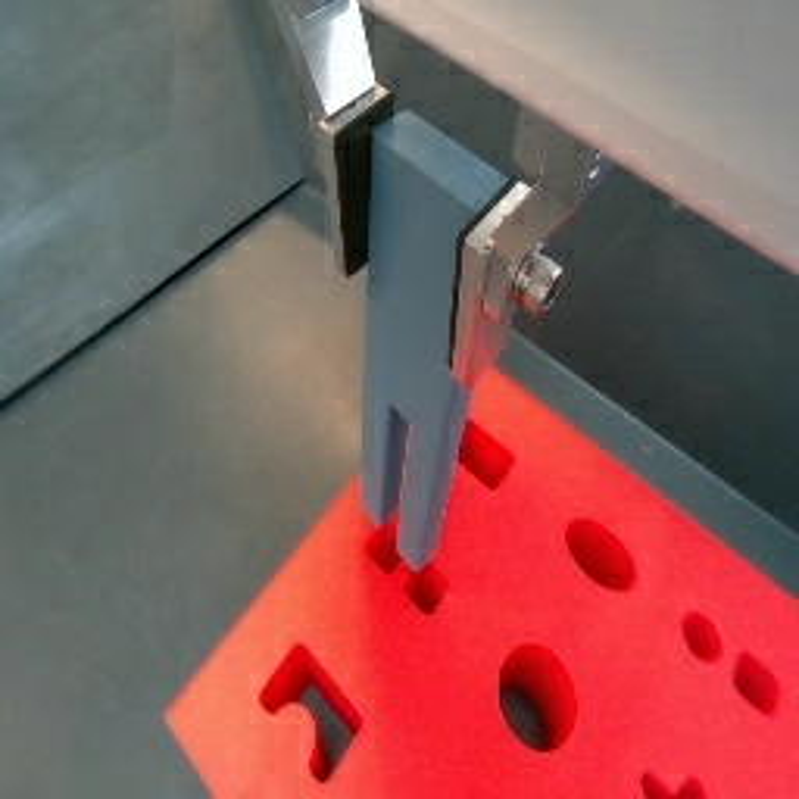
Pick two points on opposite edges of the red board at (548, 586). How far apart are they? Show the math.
True span ≈ 25.8 cm
Opposite edges: (266, 586), (775, 586)
Span in pixels = 775 - 266 = 509 px
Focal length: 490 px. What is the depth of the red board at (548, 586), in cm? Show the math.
Distance from the camera = focal length * true span / span in pixels = 490 * 25.8 / 509 = 24.8 cm
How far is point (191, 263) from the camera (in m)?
0.428
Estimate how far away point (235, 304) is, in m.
0.405
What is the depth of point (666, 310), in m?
0.326
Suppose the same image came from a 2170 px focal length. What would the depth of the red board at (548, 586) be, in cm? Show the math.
Distance from the camera = focal length * true span / span in pixels = 2170 * 25.8 / 509 = 110.0 cm
